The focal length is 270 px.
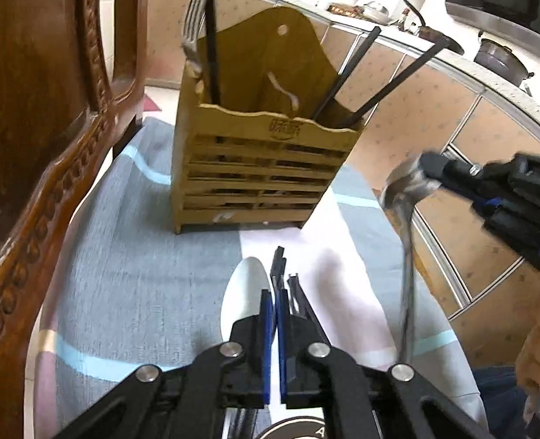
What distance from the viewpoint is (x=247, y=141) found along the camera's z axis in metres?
0.19

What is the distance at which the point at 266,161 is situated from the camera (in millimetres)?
210

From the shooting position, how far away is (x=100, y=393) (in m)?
0.12

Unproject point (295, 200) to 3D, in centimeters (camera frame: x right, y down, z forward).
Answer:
(2.4, -1.8, 25.8)

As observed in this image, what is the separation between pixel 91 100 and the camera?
0.15 metres

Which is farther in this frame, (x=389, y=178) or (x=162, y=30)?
(x=162, y=30)

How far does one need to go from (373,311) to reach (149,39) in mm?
1764

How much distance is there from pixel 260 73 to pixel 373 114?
0.96 m

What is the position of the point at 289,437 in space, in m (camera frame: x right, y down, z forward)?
(0.013, 0.147, 0.138)

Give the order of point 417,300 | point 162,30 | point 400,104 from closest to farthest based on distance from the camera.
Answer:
point 417,300, point 400,104, point 162,30

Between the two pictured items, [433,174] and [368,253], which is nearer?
[433,174]

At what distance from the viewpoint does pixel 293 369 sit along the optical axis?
7.1 centimetres

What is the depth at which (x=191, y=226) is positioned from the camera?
25.1cm

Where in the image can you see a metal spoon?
(404, 222)

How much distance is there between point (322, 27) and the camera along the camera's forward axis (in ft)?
4.51

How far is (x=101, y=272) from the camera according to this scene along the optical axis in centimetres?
18.0

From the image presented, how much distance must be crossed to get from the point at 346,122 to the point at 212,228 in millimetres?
159

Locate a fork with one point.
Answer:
[195, 25]

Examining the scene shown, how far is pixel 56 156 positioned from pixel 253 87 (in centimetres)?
16.7
